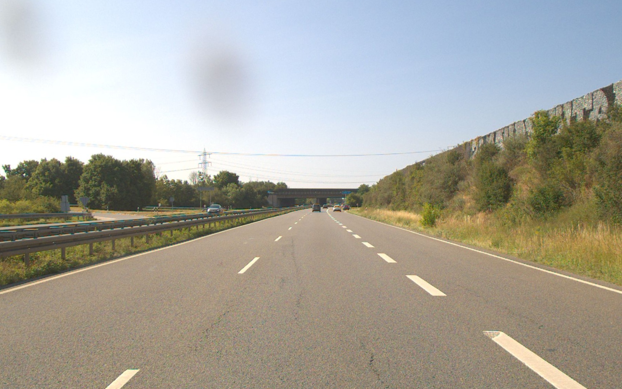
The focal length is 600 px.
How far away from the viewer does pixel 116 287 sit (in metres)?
11.3

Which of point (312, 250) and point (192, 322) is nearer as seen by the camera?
point (192, 322)

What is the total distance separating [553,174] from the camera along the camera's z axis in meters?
27.0

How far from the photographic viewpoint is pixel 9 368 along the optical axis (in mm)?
5754

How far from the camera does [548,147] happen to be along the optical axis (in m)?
32.7

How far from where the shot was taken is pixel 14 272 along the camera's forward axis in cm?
1351

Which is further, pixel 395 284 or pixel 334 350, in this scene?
pixel 395 284

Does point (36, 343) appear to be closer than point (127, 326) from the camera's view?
Yes

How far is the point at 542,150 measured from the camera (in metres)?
30.6

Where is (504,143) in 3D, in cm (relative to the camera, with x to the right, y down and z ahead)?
(1303, -326, 3976)

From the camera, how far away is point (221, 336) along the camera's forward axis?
277 inches

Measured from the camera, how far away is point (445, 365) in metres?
5.67

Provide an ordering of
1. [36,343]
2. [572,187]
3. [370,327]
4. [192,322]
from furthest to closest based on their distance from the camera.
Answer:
[572,187]
[192,322]
[370,327]
[36,343]

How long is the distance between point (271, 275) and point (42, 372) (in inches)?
304

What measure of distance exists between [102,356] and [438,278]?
8209mm

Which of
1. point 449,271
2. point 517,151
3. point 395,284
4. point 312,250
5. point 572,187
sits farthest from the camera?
point 517,151

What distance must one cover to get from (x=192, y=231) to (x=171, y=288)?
22.8 meters

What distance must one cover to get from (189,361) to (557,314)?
541cm

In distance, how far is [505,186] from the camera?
1361 inches

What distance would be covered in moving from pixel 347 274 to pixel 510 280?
11.6 feet

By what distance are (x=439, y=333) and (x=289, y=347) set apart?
1927 millimetres

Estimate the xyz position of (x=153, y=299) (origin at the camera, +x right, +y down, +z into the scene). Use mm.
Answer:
(-2591, 1644, 9894)

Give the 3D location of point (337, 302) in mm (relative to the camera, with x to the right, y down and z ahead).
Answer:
(417, 1645, 9479)
